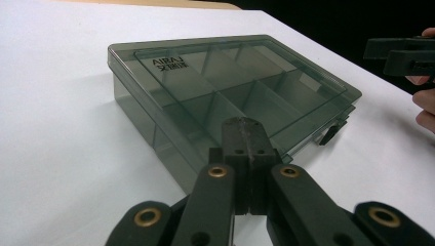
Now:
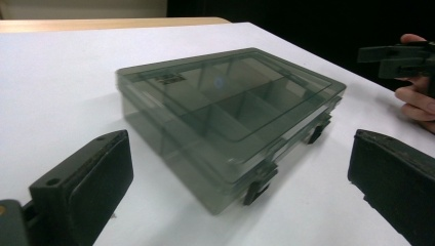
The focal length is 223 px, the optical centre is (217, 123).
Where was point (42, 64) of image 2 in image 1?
[30, 34]
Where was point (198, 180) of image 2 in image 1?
[193, 179]
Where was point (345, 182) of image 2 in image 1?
[358, 191]
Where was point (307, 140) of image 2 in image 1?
[318, 141]
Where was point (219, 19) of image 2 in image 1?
[229, 6]
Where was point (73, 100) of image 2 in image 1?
[60, 77]
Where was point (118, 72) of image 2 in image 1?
[111, 47]
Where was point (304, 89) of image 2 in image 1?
[319, 84]
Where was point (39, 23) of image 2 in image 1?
out of view
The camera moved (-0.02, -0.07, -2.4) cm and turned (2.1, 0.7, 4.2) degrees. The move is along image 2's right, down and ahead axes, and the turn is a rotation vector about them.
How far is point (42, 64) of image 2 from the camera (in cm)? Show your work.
Match in image 1: (30, 34)
Lens distortion: small
With the camera's turn undone = (30, 34) rotated by (-2.1, -0.7, -4.2) degrees = (22, 56)
Shift in x = 22 - 42 = -20 px
Pixels from centre = 22 - 217 = -195 px
Depth = (focal length × move right - pixels from centre × move ahead) / shift = (223 × (-0.02) - (-195) × (-2.4)) / (-20) = (-4.46 - 468) / (-20) = -472.46 / (-20) = 23.6 cm
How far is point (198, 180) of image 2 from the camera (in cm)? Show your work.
Match in image 1: (193, 179)
Lens distortion: small
With the camera's turn undone = (193, 179) rotated by (-2.1, -0.7, -4.2) degrees = (195, 190)
Shift in y = 190 - 180 = 10 px
Pixels from centre = 190 - 123 = 67 px
Depth = (focal length × move down - pixels from centre × move ahead) / shift = (223 × (-0.07) - 67 × (-2.4)) / 10 = (-15.61 - (-160.8)) / 10 = 145.19 / 10 = 14.5 cm
